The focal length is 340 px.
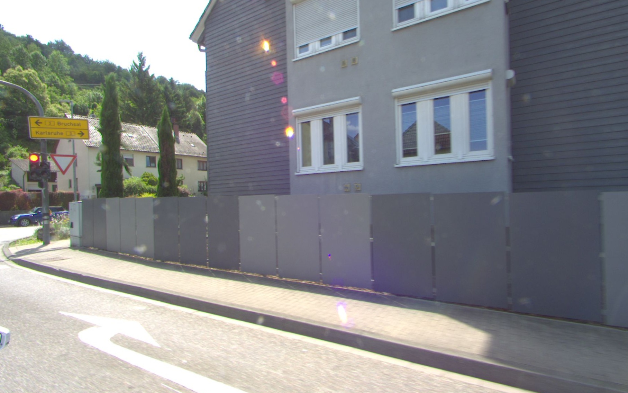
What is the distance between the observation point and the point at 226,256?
6.68 meters

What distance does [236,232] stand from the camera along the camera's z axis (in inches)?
258

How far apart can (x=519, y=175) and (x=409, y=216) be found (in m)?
3.37

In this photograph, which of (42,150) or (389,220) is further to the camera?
(42,150)

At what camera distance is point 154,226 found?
7.95 m

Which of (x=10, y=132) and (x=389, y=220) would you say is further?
(x=10, y=132)

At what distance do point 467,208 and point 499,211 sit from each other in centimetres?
37

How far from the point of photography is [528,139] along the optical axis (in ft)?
21.8

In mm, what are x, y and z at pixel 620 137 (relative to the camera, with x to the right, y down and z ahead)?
(5294, -979, 5925)

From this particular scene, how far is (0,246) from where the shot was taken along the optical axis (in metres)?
11.8

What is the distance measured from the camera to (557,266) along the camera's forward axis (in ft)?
12.9

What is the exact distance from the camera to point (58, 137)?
12.3 meters

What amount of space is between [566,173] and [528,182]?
616 millimetres

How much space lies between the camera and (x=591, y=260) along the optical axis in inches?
150

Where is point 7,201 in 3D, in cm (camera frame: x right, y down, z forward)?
(-2398, 37, 2627)

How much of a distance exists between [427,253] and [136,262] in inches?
248

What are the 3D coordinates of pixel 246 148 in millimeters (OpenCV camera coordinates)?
(-2141, -1476, 10738)

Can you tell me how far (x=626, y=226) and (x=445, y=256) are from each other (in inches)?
74.3

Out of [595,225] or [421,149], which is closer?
[595,225]

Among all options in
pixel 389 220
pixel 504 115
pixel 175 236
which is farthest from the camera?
pixel 175 236

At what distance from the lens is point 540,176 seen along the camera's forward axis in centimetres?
656

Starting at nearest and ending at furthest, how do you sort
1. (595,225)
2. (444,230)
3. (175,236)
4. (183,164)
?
(595,225)
(444,230)
(175,236)
(183,164)

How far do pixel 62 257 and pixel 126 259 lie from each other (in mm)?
2004
